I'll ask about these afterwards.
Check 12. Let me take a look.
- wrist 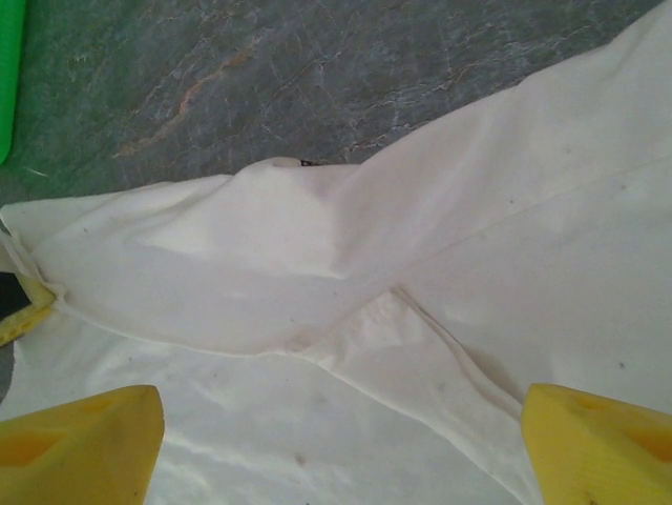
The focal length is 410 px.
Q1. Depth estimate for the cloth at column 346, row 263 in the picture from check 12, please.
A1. Estimated at 23.9 centimeters.

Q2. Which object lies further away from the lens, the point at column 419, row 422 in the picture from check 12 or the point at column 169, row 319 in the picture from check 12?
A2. I'd go with the point at column 169, row 319 in the picture from check 12.

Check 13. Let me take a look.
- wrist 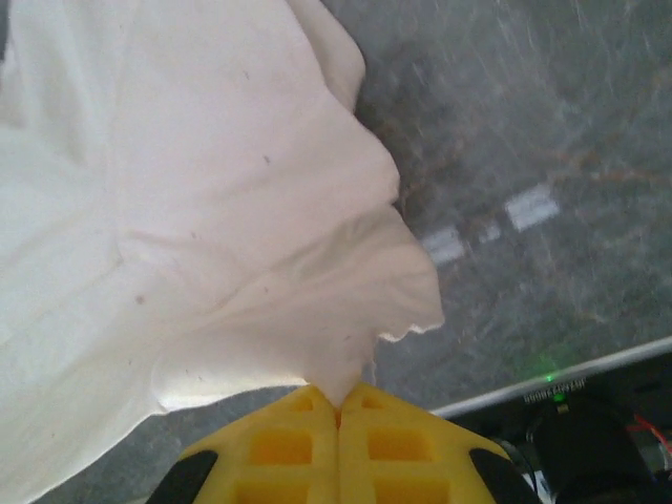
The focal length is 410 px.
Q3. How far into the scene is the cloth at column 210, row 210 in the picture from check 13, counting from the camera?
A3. About 27.1 centimeters.

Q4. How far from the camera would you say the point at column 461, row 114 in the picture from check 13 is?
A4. Estimated at 23.2 centimeters.

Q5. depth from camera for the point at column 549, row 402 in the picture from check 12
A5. Estimated at 8.3 centimeters.

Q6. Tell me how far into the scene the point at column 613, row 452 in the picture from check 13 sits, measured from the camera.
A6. 24.8 centimeters.

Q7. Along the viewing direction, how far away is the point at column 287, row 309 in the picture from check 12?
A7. Approximately 25.9 centimeters.

